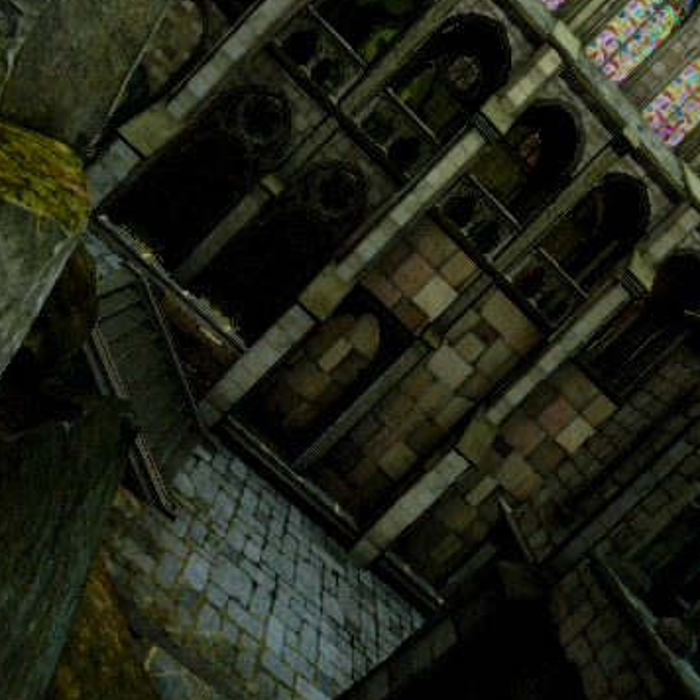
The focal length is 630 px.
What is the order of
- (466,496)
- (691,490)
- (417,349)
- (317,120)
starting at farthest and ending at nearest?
(466,496) → (417,349) → (317,120) → (691,490)

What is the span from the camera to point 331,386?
18.5m

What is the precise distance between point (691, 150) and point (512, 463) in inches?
472

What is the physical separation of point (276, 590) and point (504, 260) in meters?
10.3

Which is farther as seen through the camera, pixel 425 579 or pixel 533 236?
pixel 425 579

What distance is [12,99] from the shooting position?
280 centimetres

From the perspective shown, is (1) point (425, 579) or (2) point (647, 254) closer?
(2) point (647, 254)

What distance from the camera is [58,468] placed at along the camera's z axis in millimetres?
4029

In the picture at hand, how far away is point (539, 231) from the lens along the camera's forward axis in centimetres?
1732

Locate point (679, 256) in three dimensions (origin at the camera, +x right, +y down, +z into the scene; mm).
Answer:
(9887, -2826, 17884)

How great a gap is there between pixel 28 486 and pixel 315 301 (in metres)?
13.3

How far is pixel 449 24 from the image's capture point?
16311mm

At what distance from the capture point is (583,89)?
16544mm

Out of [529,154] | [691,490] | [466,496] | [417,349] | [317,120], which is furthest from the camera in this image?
[529,154]

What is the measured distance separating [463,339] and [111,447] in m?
14.1

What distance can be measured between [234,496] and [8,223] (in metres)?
15.3

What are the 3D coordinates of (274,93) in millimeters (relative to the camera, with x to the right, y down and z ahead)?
(-1968, -6901, 16516)

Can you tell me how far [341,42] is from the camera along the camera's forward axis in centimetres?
1600

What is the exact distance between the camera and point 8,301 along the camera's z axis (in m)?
1.89

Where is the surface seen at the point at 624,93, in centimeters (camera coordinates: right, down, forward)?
(899, -841, 1925)

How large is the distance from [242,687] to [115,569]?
119 inches

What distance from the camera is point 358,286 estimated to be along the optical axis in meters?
17.6

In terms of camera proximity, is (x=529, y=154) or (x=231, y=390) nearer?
(x=231, y=390)
